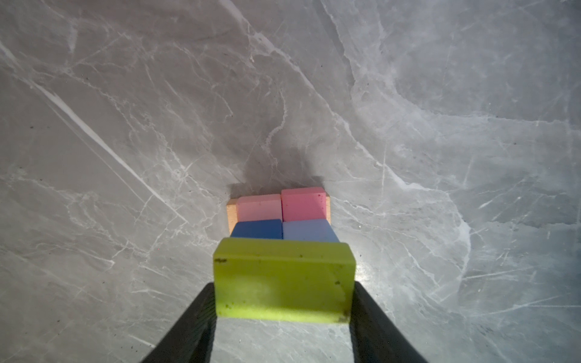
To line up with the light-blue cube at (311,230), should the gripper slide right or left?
right

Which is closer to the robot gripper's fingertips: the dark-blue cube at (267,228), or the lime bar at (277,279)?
the lime bar

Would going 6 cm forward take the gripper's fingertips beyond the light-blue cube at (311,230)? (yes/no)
yes

